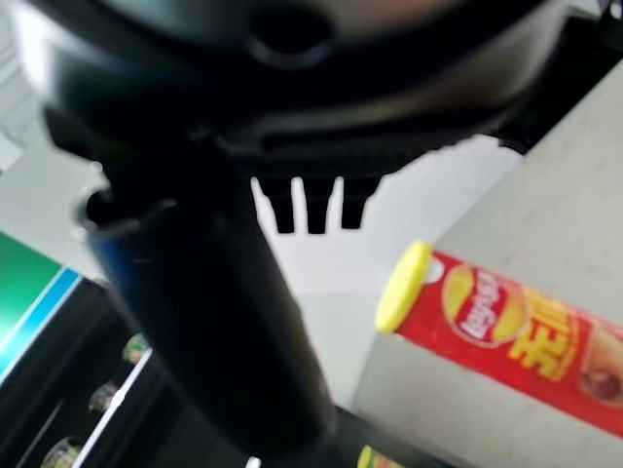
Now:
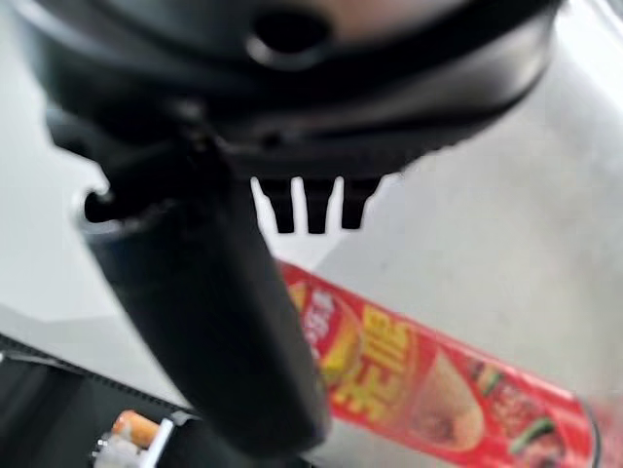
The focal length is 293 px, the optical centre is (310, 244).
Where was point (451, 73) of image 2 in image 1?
on the gripper
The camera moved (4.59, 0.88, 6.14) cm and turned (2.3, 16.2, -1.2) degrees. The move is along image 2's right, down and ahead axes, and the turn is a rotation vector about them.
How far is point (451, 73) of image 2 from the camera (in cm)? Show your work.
In image 1: it moves with the camera, so can't triangulate
Depth ≈ 5.2 cm
